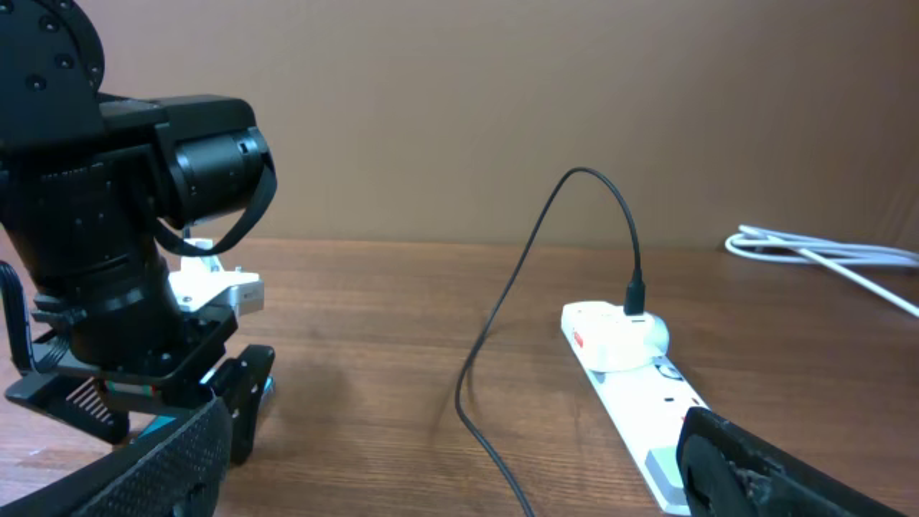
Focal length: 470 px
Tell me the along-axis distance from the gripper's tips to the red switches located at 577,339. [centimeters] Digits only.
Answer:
25.2
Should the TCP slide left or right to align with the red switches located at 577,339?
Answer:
right
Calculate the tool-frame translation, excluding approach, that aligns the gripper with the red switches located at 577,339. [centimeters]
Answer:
10.0 to the right, 15.1 down
